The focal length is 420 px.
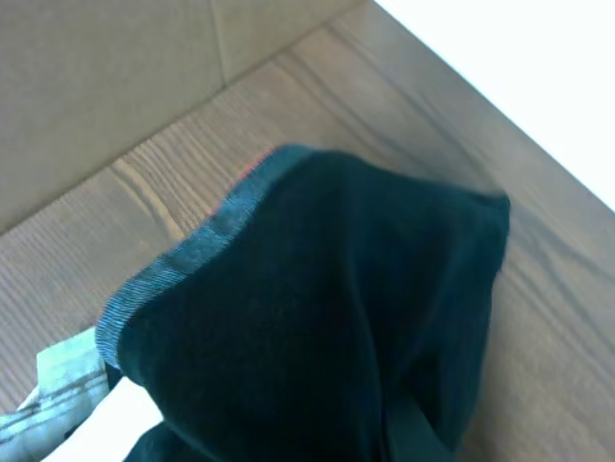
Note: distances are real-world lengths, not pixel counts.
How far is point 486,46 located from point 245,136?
26.6 centimetres

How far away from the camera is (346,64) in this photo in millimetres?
453

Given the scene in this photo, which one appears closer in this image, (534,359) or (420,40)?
(534,359)

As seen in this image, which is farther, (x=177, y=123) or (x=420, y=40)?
(x=420, y=40)

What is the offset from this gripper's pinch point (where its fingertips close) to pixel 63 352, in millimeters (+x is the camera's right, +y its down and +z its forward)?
(-171, 48, 199)

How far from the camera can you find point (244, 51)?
1.348ft

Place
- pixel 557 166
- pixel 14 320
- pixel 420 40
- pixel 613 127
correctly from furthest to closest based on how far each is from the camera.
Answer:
pixel 420 40
pixel 557 166
pixel 613 127
pixel 14 320

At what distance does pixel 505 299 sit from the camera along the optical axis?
37.7 cm

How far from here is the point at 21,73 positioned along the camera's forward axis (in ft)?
0.915

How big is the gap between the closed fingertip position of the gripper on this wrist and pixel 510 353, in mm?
327

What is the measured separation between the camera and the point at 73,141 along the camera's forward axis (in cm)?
34.6

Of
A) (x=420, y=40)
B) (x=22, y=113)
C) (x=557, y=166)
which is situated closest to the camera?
(x=22, y=113)

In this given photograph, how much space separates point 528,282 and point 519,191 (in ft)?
0.319

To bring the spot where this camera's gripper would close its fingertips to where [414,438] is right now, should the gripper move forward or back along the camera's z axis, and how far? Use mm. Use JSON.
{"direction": "back", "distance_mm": 36}

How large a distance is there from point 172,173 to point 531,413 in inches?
15.08

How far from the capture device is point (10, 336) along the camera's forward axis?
33.4cm

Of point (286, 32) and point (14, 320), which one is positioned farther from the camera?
point (286, 32)

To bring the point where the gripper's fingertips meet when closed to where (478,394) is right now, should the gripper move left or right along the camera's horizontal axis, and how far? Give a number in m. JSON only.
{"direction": "right", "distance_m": 0.140}

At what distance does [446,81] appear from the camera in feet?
1.505

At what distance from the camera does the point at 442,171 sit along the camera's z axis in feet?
1.371

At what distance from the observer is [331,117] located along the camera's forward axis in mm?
428

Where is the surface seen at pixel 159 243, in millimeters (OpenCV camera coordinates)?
(-126, 11, 369)

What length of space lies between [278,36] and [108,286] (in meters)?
0.291

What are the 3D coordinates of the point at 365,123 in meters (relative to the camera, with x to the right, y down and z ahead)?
(0.061, -0.111, 0.429)

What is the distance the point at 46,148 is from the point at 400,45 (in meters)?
0.367

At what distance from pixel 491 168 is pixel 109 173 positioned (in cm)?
37.2

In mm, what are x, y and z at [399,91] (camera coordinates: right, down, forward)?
(101, -152, 448)
